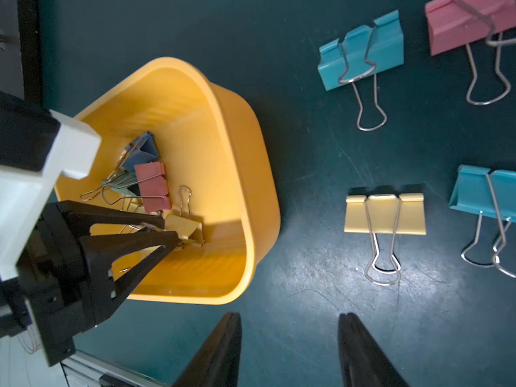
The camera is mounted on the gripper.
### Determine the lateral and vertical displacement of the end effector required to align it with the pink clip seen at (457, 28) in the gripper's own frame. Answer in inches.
3.7 in to the right, 4.3 in up.

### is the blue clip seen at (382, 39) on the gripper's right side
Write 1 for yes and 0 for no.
1

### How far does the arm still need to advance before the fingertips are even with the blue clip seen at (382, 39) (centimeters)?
Approximately 10.2 cm.

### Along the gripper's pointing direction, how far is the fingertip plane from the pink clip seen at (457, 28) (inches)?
Approximately 3.5 in.

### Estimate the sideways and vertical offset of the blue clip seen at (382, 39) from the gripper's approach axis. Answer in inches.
2.3 in to the right, 4.2 in up.

